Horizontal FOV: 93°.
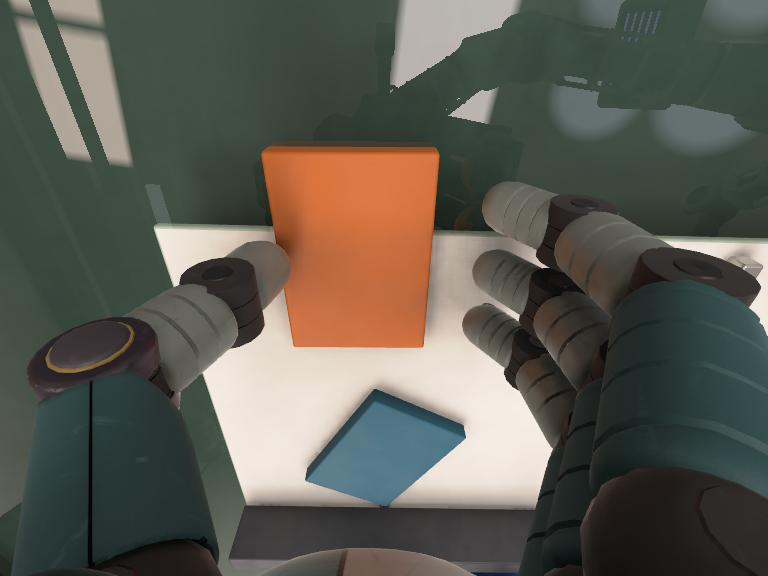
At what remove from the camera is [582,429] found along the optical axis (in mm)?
109

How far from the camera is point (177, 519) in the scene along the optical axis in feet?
0.266

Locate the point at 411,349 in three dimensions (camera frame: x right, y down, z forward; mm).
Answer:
(20, 45, 273)

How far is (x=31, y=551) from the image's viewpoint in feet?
0.239

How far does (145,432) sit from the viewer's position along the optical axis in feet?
0.314

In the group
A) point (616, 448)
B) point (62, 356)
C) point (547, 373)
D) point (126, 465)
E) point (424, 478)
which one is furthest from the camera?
point (424, 478)

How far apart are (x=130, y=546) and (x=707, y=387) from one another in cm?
11.2

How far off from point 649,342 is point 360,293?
165mm

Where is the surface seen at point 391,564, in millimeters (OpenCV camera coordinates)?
(1, 33, 44)

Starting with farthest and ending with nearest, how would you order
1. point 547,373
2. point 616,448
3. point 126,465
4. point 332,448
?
point 332,448 > point 547,373 > point 126,465 > point 616,448

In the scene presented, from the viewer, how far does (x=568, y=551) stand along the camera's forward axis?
0.081m

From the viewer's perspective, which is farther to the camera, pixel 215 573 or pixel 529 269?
pixel 529 269

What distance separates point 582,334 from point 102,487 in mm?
153

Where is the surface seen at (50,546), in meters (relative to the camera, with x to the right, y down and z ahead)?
(-0.065, 0.050, 0.072)

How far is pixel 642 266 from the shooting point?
10.6cm

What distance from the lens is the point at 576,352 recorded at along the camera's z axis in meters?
0.140

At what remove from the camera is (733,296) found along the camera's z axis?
9.3 cm

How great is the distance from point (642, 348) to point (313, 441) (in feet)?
1.005

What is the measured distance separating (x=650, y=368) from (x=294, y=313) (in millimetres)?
198

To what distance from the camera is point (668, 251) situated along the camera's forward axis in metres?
0.113

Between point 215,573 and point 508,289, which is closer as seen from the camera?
point 215,573

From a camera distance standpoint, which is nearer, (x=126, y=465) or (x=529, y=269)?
(x=126, y=465)

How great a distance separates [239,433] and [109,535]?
0.906 ft
